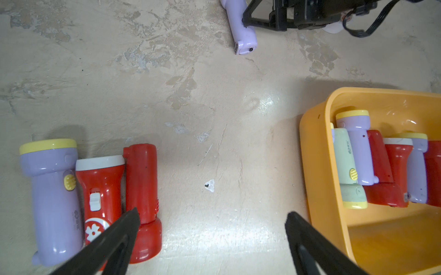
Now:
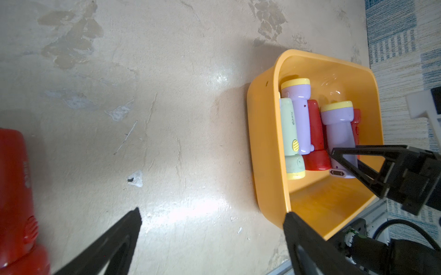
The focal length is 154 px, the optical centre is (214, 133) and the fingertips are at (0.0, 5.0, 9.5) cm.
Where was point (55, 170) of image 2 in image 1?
[166, 172]
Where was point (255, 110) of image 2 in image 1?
[308, 138]
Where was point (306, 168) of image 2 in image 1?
[369, 200]
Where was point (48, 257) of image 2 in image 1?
[161, 226]
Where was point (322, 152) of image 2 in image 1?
[390, 185]
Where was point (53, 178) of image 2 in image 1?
[164, 177]
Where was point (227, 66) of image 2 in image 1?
[281, 101]
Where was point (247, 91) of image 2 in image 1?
[300, 121]
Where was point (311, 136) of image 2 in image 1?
[374, 166]
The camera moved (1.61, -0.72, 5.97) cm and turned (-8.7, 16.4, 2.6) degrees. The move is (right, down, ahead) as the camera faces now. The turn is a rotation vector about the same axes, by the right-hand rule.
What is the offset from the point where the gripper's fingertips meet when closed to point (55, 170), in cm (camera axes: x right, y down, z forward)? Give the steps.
Same point in image 1: (166, 172)
Lens distortion: small
Without the rotation = (166, 172) rotated by (8.7, -16.4, -2.6) degrees = (115, 155)
Disparity in x = 115 - 55 = 60 px
Pixels from centre = 115 - 214 = -99 px
Depth = (focal length · move right - pixels from centre · move ahead) / disparity = (154 · 1.61 - (-99) · 5.97) / 60 = (247.94 - (-591.03)) / 60 = 838.97 / 60 = 14.0 cm
Right of the camera ≈ -14.5 cm
Down from the camera ≈ 3.2 cm
Offset = (right, down, depth) - fingertips = (-14.5, 3.2, 14.0) - (0.0, 5.0, 9.5) = (-14.5, -1.8, 4.5) cm
Would the fingertips close on that exact spot? no
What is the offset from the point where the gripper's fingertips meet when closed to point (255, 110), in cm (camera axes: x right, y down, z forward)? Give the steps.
Same point in image 1: (308, 138)
Lens distortion: small
Without the rotation = (308, 138) rotated by (8.7, -16.4, -2.6) degrees = (255, 112)
Disparity in y = 112 - 110 = 2 px, too small to triangulate
Depth by eye ≈ 21.8 cm
Right of the camera ≈ 5.9 cm
Down from the camera ≈ -3.1 cm
Offset = (right, down, depth) - fingertips = (5.9, -3.1, 21.8) - (0.0, 5.0, 9.5) = (5.9, -8.1, 12.3) cm
Would the fingertips close on that exact spot? no
